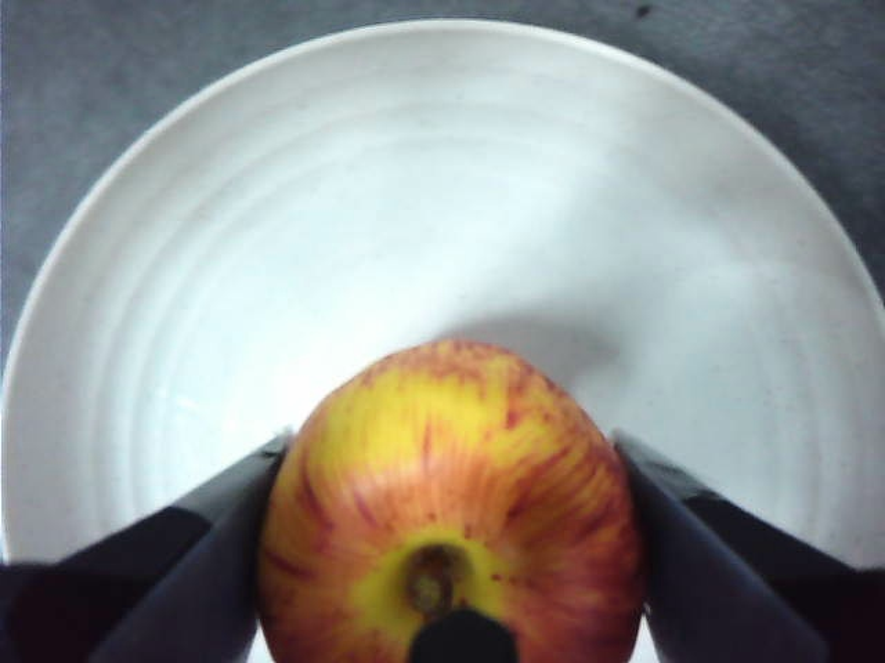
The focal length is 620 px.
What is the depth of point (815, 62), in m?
0.156
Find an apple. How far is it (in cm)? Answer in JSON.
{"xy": [447, 482], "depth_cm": 9.0}
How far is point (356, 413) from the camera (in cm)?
9.8
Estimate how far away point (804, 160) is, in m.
0.157
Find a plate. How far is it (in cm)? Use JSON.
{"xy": [382, 189], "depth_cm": 16.1}
